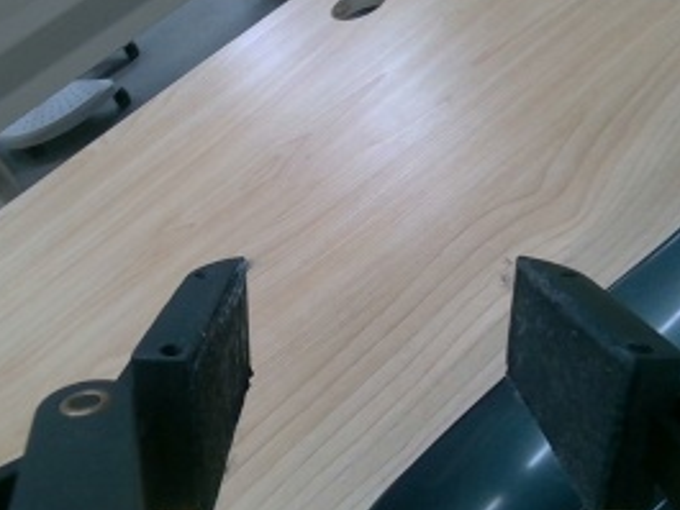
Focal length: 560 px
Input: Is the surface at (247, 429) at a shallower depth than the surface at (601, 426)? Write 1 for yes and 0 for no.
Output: 0
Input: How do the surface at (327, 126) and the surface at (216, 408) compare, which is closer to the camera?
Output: surface at (216, 408)
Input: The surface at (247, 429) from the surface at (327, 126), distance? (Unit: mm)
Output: 213
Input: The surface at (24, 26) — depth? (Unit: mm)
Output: 1272
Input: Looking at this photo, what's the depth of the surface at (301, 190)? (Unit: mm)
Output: 347
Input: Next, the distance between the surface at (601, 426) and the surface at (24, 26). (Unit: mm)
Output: 1525
